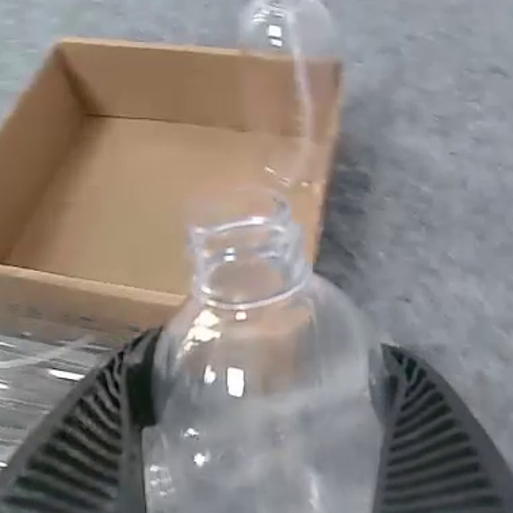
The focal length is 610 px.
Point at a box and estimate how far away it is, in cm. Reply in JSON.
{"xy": [62, 230], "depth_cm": 32.9}
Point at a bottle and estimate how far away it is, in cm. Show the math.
Position in the image: (288, 45)
Edge pixels: (243, 55), (337, 50)
Span in the image = sqrt((337 - 243)**2 + (55 - 50)**2) = 94 px
Real span ~ 4.4 cm
Distance = focal length * real span / span in the image = 610 * 4.4 / 94 = 28.6 cm
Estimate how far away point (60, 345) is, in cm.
28.5
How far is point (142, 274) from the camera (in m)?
0.310
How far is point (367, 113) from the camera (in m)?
0.375
